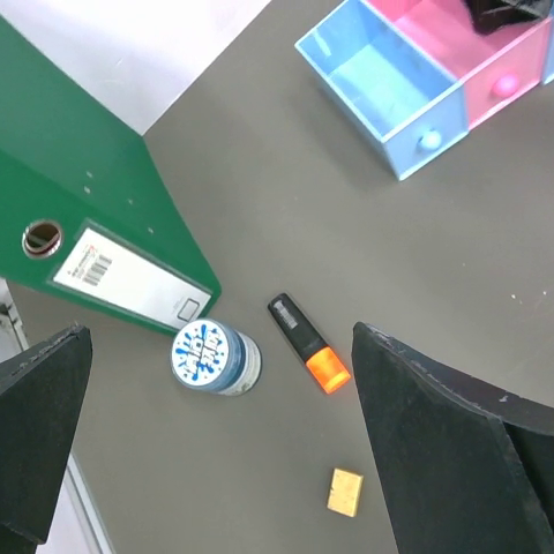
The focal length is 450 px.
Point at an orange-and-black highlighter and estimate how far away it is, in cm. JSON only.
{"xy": [308, 344], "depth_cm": 41.7}
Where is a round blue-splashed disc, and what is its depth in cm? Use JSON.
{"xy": [216, 357], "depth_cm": 39.7}
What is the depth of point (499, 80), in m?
0.372
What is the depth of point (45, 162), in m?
0.310
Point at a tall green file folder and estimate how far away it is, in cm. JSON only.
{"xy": [61, 186], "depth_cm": 30.7}
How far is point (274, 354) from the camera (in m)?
0.447
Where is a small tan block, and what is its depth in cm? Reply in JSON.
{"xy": [345, 491], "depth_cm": 36.8}
